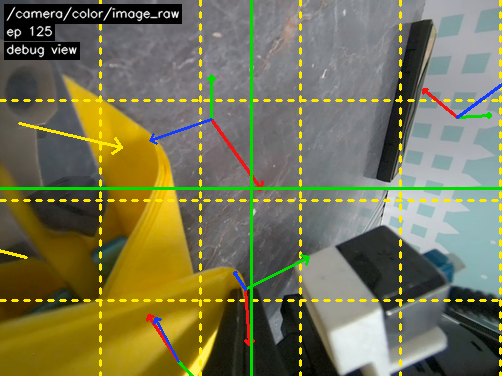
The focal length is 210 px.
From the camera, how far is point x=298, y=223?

20 cm

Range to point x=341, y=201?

28 cm

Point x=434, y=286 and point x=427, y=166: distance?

55 cm

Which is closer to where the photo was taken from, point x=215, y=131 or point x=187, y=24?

point x=187, y=24

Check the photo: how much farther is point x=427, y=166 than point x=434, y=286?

42 cm

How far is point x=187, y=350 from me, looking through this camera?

8 cm

